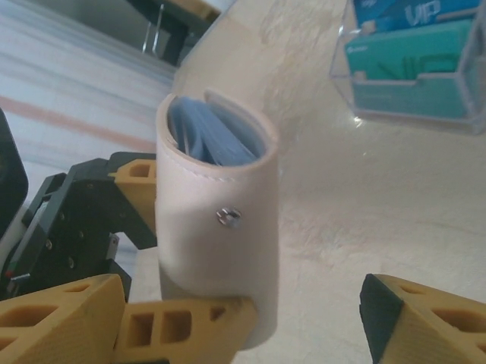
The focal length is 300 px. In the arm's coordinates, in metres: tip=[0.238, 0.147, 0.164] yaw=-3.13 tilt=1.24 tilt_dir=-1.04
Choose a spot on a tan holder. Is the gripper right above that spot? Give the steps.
Tan holder: at (216, 228)
Going straight down, the gripper lands at: (463, 312)
Offset right in the picture ≈ 0.008 m (as if seen from straight overhead; perspective puts the point's pixel left of the landing spot)
Offset up in the picture ≈ 0.014 m
Picture right, in the arm's axes = (cos(yaw), sin(yaw)) = (cos(-3.13), sin(-3.13)) = (-1.000, -0.012)
Picture up, in the arm's axes = (-sin(yaw), cos(yaw)) = (0.012, -1.000)
Move = offset right × picture right + offset up × picture up = 0.008 × (-1.000, -0.012) + 0.014 × (0.012, -1.000) = (-0.008, -0.014) m
New position = tip + move = (0.238, 0.147) + (-0.008, -0.014) = (0.230, 0.133) m
Length of the move = √((-0.008)² + (-0.014)²) = 0.016 m
Lined up (within 0.02 m)? 0.016 < 0.02, so yes
